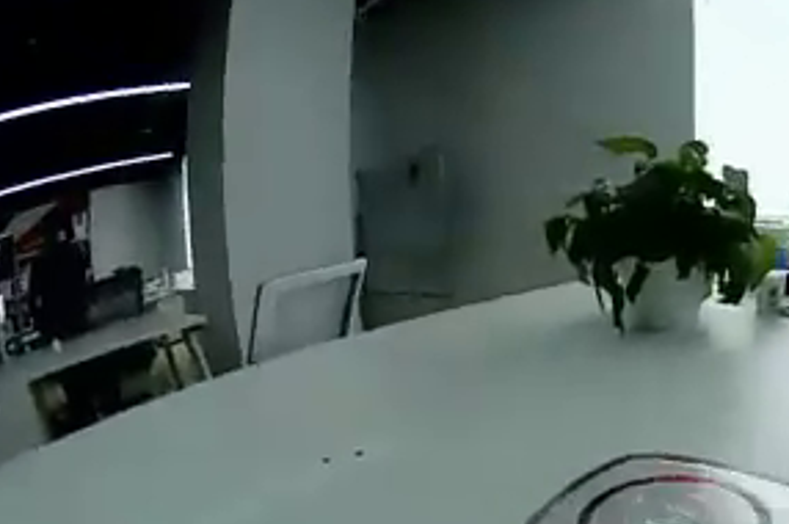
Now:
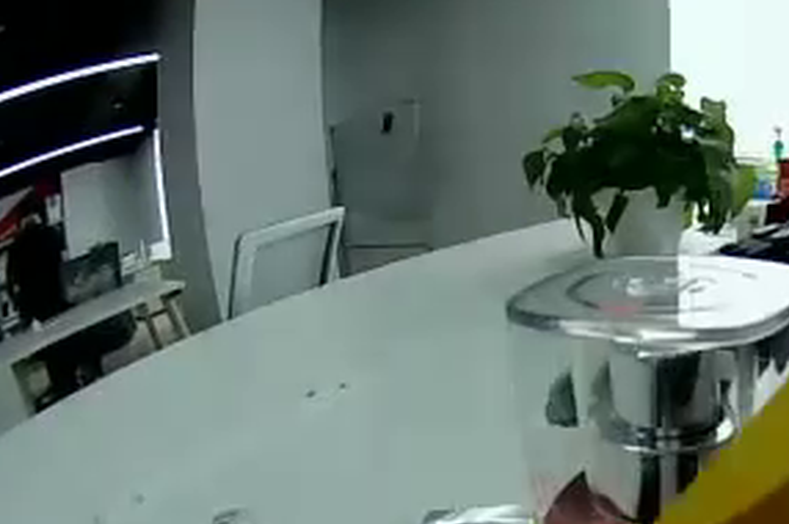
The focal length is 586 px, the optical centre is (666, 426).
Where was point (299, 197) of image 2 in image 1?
[324, 238]
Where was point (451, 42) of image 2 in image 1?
[479, 93]
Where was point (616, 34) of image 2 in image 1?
[642, 89]
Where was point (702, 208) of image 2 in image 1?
[722, 278]
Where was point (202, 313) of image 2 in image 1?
[223, 353]
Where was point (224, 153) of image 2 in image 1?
[252, 190]
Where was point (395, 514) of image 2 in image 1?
out of view
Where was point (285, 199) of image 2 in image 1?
[310, 239]
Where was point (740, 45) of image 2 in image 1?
[764, 106]
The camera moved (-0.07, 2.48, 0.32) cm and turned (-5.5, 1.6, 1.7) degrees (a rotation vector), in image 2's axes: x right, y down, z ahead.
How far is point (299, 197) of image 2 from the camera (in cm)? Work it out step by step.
In image 1: (324, 238)
Lens distortion: too large to triangulate
Depth ≈ 227.8 cm
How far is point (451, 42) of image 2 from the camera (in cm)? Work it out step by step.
In image 1: (479, 93)
Lens distortion: too large to triangulate
Depth ≈ 246.0 cm
